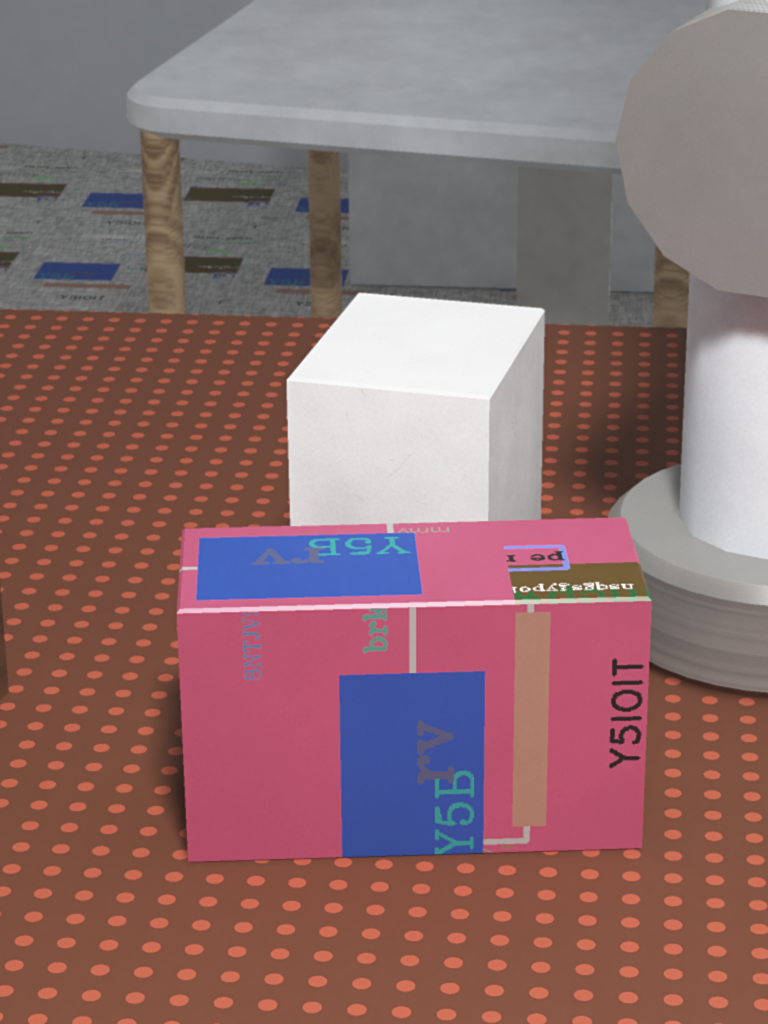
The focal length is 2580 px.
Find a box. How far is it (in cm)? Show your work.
Pixel: (413, 689)
Endpoints: (181, 695), (647, 683)
Size in pixels = √((647 − 181)² + (695 − 683)²) = 466 px
Real size ≈ 11.4 cm
Distance from the camera = focal length × real size / size in pixels = 2580 × 11.4 / 466 = 63.1 cm
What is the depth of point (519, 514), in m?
0.742
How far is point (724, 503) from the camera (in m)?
0.726
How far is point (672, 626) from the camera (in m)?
0.725
